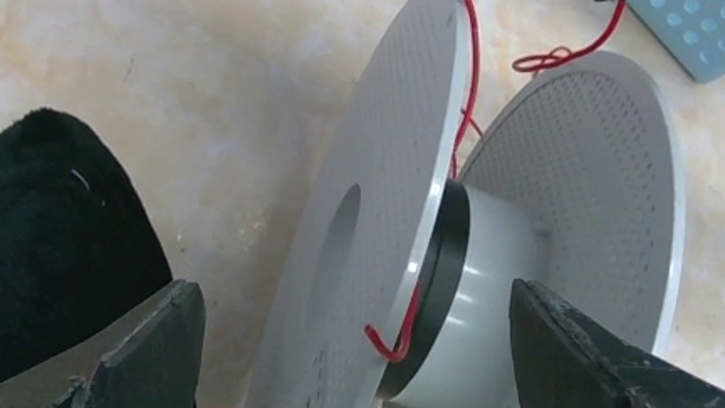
1. Should the hand be moved left or right to match up with the spool located at <573, 173>?
right
2. What forward distance along the gripper's axis separates the fingertips from the spool located at <573, 173>? Report lengths in m. Just the number.
0.079
